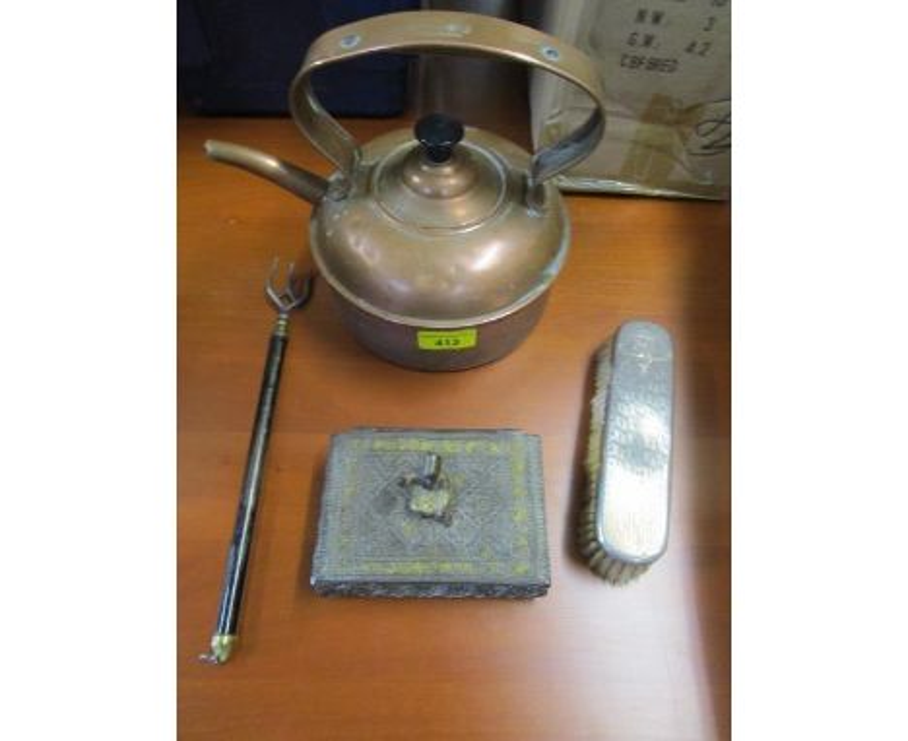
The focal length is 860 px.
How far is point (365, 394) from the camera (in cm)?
64.6
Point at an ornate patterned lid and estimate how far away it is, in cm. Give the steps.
Position in the image: (433, 515)
Edge pixels: (321, 516), (544, 513)
Apparent span = √((544 − 321)² + (516 − 513)²) = 223 px
Physical span ≈ 14.4 cm
Depth = focal length × physical span ÷ apparent span = 860 × 14.4 ÷ 223 = 55.5 cm
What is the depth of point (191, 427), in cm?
63.1
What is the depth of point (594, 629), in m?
0.57
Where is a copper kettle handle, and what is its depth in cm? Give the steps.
Position in the image: (445, 41)
Edge pixels: (301, 68), (600, 84)
Apparent span = √((600 − 301)² + (84 − 68)²) = 299 px
Physical span ≈ 16.7 cm
Depth = focal length × physical span ÷ apparent span = 860 × 16.7 ÷ 299 = 48.0 cm
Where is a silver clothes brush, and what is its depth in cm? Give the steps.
Position in the image: (629, 454)
Edge pixels: (619, 582), (639, 322)
Apparent span = √((639 − 619)² + (582 − 322)²) = 261 px
Physical span ≈ 17.7 cm
Depth = focal length × physical span ÷ apparent span = 860 × 17.7 ÷ 261 = 58.3 cm
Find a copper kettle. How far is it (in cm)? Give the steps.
Position in the image: (435, 198)
Edge pixels: (423, 12), (443, 369)
Apparent span = √((443 − 423)² + (369 − 12)²) = 358 px
Physical span ≈ 23.2 cm
Depth = focal length × physical span ÷ apparent span = 860 × 23.2 ÷ 358 = 55.7 cm
